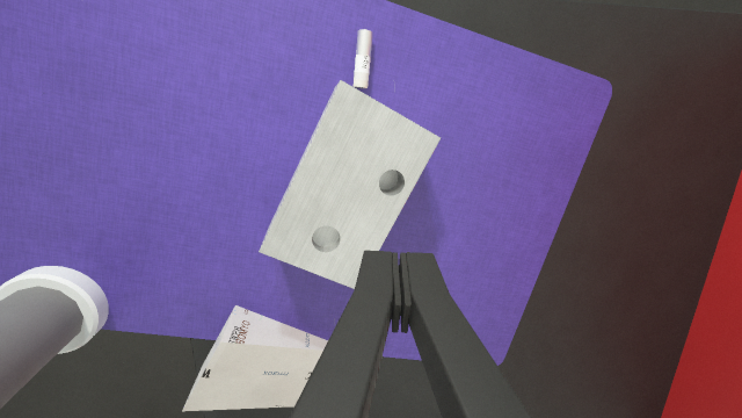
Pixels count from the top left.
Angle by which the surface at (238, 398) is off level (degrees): 21°
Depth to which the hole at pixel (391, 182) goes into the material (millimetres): 24 mm
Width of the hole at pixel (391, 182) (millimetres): 23 mm
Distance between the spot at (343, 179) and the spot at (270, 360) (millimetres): 216 mm
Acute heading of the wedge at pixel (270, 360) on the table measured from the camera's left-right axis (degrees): 31°
